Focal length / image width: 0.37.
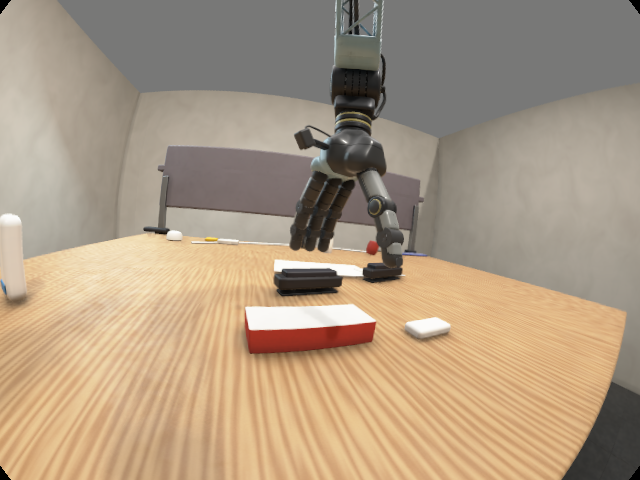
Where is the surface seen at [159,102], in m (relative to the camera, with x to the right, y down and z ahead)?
(-2.184, -1.871, 2.303)

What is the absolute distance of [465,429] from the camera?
0.552ft

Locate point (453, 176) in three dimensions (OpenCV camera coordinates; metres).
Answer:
(2.002, -0.952, 3.063)

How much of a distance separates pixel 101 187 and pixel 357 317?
314.7 cm

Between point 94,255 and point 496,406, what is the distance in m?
1.24

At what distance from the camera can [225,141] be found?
2619mm

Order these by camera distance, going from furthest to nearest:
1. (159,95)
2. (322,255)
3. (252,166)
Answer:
(159,95), (252,166), (322,255)

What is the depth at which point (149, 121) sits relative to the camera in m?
2.31

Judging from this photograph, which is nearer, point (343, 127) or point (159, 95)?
point (343, 127)

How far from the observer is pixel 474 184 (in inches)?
104.67

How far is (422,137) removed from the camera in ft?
10.74

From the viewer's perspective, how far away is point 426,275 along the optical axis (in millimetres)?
1089

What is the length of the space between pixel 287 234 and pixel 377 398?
274.9 centimetres

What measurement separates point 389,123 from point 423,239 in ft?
6.07

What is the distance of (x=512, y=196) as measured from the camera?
2.06 m

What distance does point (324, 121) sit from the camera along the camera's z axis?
2890 mm

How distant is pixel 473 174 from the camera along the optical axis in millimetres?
2669

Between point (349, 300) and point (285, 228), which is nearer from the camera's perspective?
point (349, 300)

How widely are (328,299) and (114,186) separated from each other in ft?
10.56

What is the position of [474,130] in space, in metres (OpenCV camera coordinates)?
(2.176, -1.542, 2.578)

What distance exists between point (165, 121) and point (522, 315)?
371.3 centimetres

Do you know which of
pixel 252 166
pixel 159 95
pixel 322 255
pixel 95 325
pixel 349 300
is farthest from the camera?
pixel 159 95

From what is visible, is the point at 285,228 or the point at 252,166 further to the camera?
the point at 285,228
